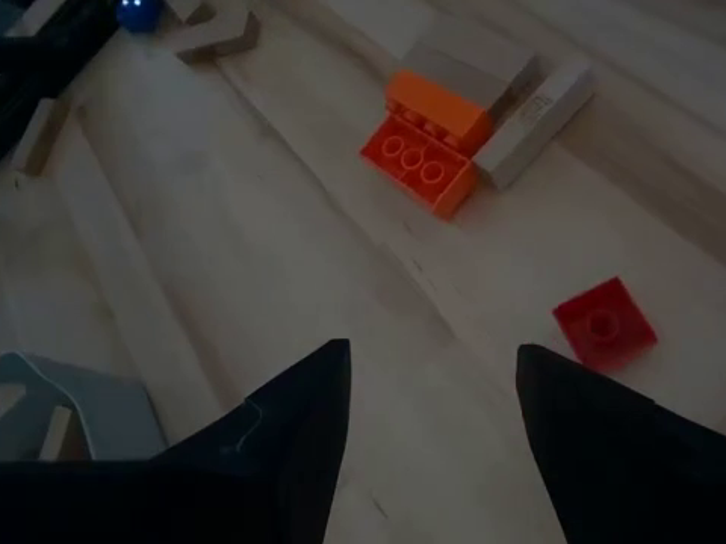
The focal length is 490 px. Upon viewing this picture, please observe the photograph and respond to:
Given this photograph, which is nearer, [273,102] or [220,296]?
[220,296]

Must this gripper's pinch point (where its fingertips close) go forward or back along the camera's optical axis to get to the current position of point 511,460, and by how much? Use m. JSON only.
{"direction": "forward", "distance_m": 0.117}

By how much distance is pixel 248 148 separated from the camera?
368 mm

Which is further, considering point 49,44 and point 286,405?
point 49,44

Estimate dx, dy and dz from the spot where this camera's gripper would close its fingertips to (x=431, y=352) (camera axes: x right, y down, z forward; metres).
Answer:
(0.019, 0.024, 0.150)

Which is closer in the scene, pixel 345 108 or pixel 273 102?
pixel 345 108

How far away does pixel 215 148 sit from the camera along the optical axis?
1.261 ft

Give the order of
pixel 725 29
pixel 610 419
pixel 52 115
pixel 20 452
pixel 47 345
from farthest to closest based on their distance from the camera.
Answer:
pixel 52 115
pixel 47 345
pixel 20 452
pixel 725 29
pixel 610 419

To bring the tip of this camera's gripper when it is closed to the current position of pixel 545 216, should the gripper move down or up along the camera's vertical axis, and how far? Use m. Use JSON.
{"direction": "up", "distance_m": 0.048}

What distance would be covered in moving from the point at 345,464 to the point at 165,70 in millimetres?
376

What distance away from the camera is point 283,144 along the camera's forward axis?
35.3cm

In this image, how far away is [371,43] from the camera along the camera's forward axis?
1.128 feet

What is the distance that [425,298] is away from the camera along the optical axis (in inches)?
10.58

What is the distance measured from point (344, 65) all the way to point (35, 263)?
322 millimetres

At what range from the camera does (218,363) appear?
320 mm

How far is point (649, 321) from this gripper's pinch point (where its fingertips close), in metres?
0.156

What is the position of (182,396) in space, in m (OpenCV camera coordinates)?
(-0.117, 0.081, 0.326)

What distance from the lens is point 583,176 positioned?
9.80 inches

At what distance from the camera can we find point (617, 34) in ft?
0.864

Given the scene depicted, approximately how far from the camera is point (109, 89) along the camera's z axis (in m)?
0.478

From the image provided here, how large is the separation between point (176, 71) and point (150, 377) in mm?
266

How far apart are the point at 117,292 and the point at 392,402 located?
24.5 centimetres

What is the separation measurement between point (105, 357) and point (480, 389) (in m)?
0.279

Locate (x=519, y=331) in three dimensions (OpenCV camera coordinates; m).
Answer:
(0.079, 0.030, 0.241)

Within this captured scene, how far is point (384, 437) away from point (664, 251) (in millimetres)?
166

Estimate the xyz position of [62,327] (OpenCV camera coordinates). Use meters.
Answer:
(-0.238, 0.044, 0.402)

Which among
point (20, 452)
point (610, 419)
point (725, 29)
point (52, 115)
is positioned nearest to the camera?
point (610, 419)
